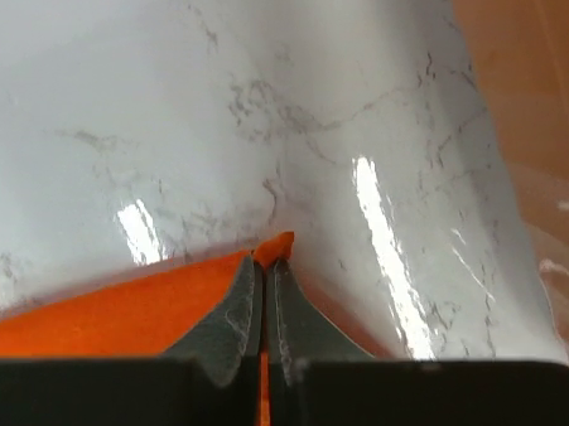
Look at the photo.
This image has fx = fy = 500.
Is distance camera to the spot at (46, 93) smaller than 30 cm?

Yes

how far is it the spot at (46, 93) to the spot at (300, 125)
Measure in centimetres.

7.8 cm

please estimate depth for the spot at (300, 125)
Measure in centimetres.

14.8 cm

